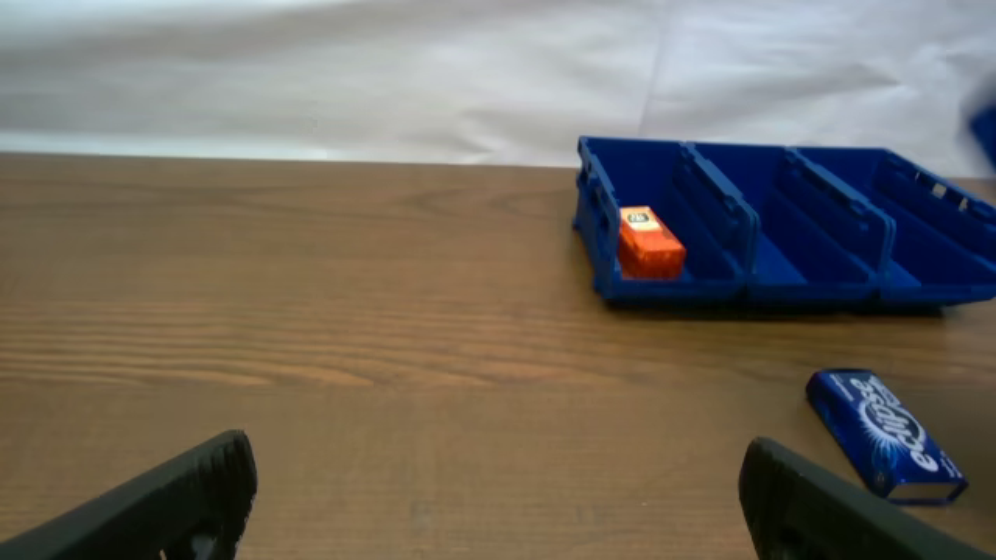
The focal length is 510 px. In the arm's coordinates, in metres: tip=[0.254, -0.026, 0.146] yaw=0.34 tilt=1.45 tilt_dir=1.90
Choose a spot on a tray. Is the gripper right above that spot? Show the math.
Tray: pixel (810, 287)
Spot straight below the gripper: below the picture
Error right in the picture ≈ 0.230 m
Error up in the picture ≈ 0.259 m
Picture right, in the arm's axes = (cos(yaw), sin(yaw)) = (cos(0.34), sin(0.34)) = (0.943, 0.333)
Picture up, in the arm's axes = (-sin(yaw), cos(yaw)) = (-0.333, 0.943)
Move = error right × picture right + error up × picture up = 0.230 × (0.943, 0.333) + 0.259 × (-0.333, 0.943) = (0.131, 0.321) m
Goal = tip + move = (0.254, -0.026) + (0.131, 0.321) = (0.385, 0.295) m
Distance to move = √(0.131² + 0.321²) = 0.347 m
Lined up (within 0.02 m)? 0.347 ≥ 0.02, so no
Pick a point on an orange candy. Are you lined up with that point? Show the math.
Orange candy: pixel (649, 246)
Spot straight below the gripper: below the picture
Error right in the picture ≈ 0.109 m
Error up in the picture ≈ 0.273 m
Picture right, in the arm's axes = (cos(yaw), sin(yaw)) = (cos(0.34), sin(0.34)) = (0.943, 0.333)
Picture up, in the arm's axes = (-sin(yaw), cos(yaw)) = (-0.333, 0.943)
Move = error right × picture right + error up × picture up = 0.109 × (0.943, 0.333) + 0.273 × (-0.333, 0.943) = (0.012, 0.294) m
Goal = tip + move = (0.254, -0.026) + (0.012, 0.294) = (0.266, 0.268) m
Distance to move = √(0.012² + 0.294²) = 0.294 m
Lined up (within 0.02 m)? 0.294 ≥ 0.02, so no
